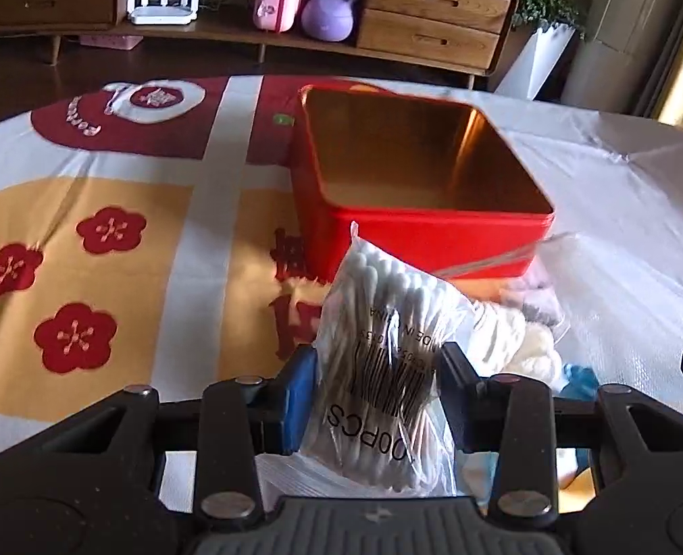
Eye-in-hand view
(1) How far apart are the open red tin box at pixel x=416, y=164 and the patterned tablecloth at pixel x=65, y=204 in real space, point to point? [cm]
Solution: 33.3 centimeters.
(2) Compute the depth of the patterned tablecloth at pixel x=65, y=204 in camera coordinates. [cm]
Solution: 35.9 centimeters.
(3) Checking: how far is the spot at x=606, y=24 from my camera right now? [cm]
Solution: 155.4 centimeters.
